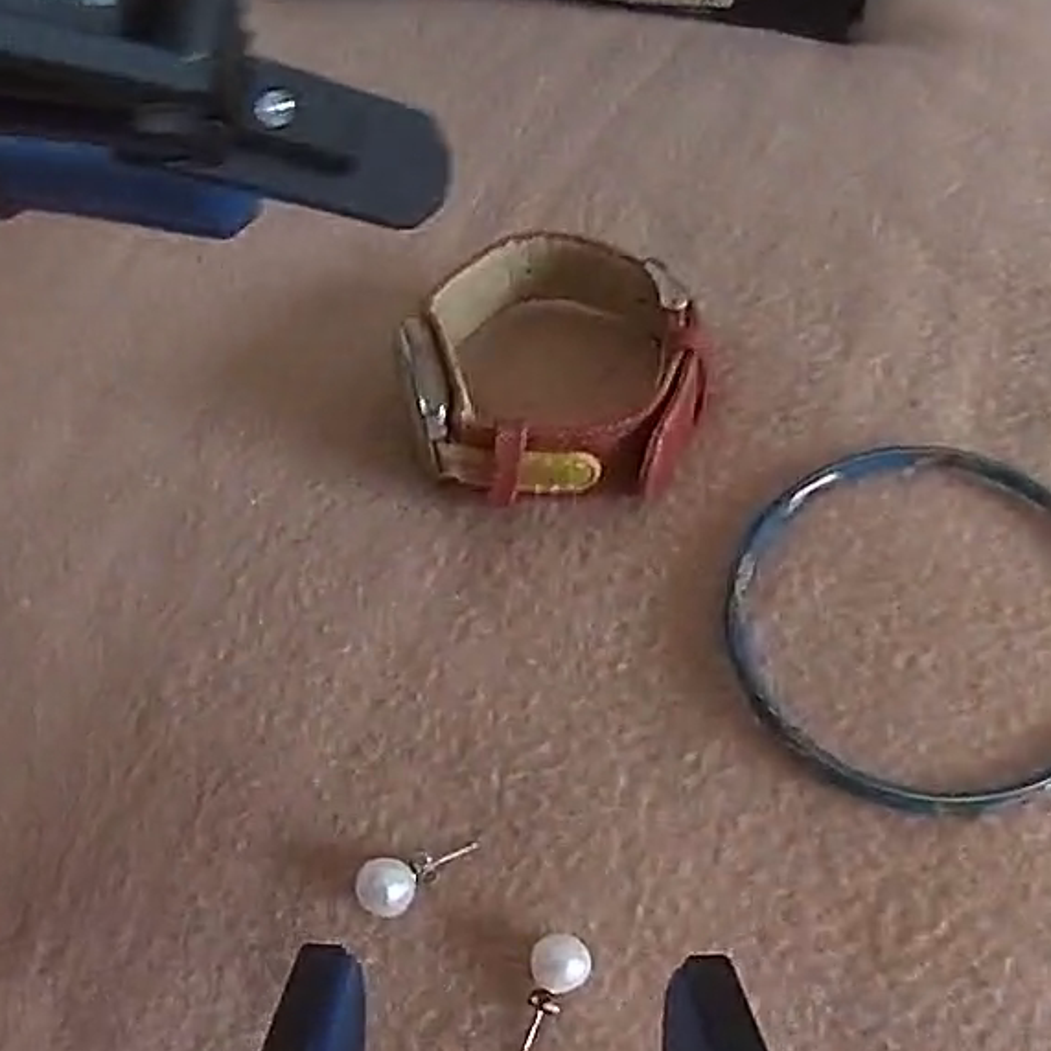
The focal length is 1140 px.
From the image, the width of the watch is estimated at 5.5 cm.
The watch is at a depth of 19.2 cm.
